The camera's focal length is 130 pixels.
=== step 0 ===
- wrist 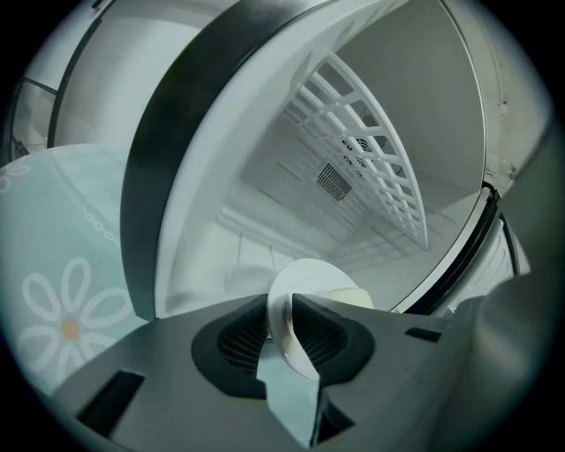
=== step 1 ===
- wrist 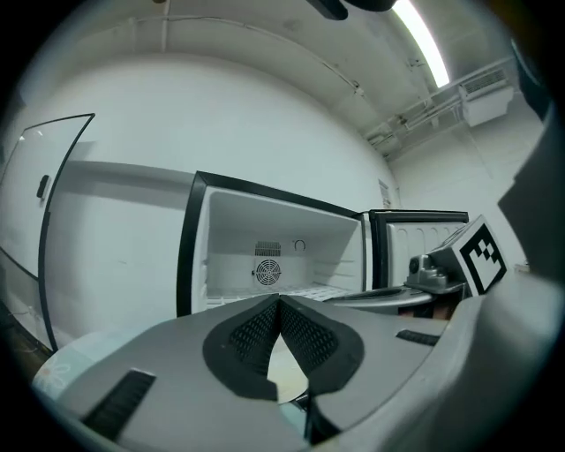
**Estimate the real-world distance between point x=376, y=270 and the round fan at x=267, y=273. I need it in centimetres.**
30.3

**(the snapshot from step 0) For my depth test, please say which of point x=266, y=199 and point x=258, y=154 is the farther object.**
point x=266, y=199

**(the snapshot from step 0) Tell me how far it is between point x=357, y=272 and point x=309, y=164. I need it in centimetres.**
28.6

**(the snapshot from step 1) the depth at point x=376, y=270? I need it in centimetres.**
27.6

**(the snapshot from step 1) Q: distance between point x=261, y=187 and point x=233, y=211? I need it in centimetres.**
7.6

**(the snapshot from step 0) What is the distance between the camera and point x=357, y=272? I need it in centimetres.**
31.0

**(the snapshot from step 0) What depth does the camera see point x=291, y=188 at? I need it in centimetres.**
25.3

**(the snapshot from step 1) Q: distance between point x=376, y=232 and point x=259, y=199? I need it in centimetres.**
29.0

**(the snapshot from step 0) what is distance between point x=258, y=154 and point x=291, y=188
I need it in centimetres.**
8.8

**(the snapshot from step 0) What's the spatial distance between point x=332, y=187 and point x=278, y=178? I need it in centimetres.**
11.8

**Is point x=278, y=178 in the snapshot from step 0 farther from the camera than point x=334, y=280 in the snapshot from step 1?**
No.

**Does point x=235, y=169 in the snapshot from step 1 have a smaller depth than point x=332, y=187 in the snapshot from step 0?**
No.

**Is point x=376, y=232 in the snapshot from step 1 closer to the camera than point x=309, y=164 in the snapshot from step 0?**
No.

